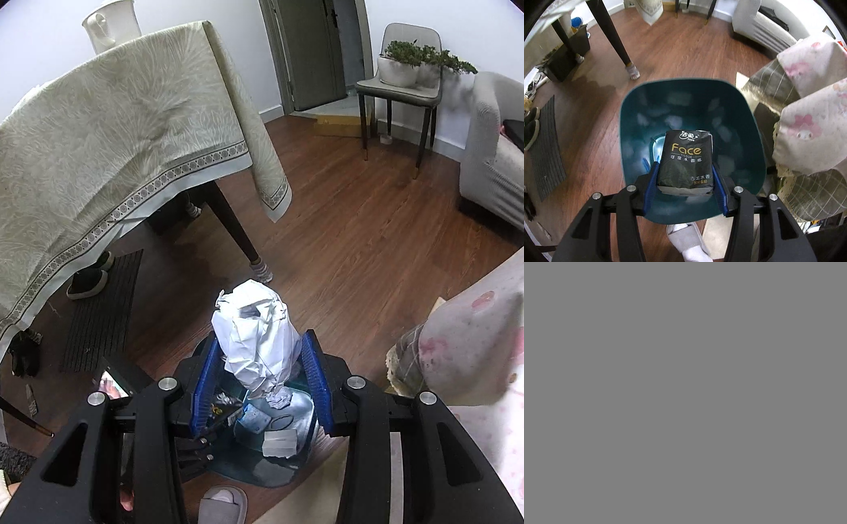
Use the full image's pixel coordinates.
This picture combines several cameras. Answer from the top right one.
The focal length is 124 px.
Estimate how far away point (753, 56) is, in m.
0.742
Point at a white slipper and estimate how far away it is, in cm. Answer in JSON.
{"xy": [687, 239], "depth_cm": 29.7}
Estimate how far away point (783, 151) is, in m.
0.176
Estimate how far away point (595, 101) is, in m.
0.460
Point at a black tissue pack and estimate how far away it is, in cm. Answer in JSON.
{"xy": [687, 161], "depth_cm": 11.6}
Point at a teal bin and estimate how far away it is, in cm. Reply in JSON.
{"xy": [637, 113], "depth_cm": 23.2}
